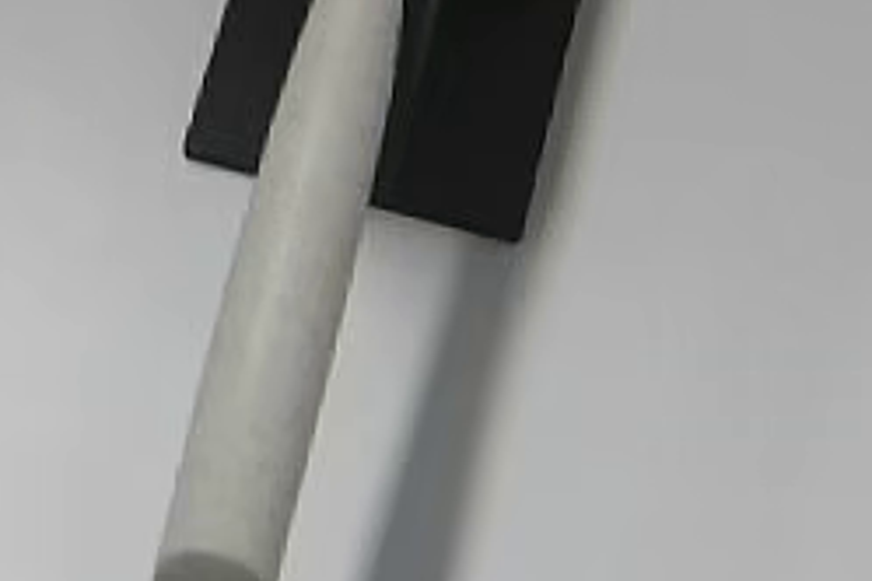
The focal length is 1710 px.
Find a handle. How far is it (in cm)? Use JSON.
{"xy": [267, 362], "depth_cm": 25.2}
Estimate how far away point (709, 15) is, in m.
0.403
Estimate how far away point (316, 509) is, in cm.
36.5
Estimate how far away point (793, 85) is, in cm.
40.0
